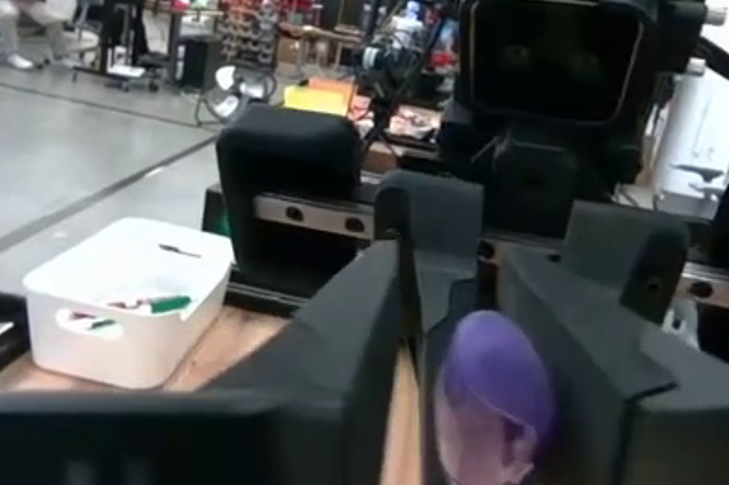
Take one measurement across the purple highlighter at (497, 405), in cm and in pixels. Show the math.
True size: about 1.7 cm
Endpoints: (434, 405), (553, 405)
Apparent size = 553 - 434 = 119 px
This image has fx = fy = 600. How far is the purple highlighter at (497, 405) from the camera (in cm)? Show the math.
Depth = focal length * true size / apparent size = 600 * 1.7 / 119 = 8.6 cm
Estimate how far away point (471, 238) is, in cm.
16.0
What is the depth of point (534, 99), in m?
0.17
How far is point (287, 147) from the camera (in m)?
0.17
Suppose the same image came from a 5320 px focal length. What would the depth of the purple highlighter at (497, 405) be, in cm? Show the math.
Depth = focal length * true size / apparent size = 5320 * 1.7 / 119 = 76.0 cm
